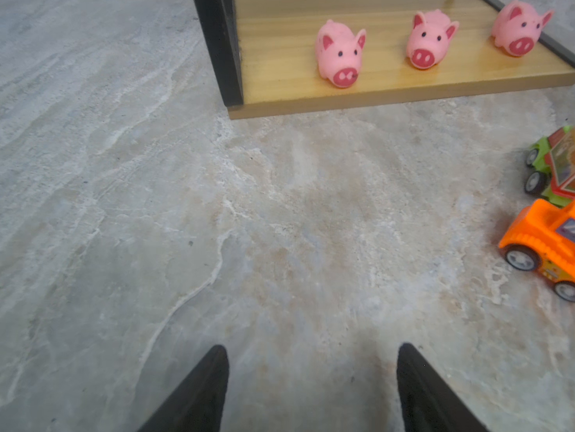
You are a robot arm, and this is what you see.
Q: how far are the fingertips from the orange car (inches)? Tell me briefly.
Estimated at 4.6in.
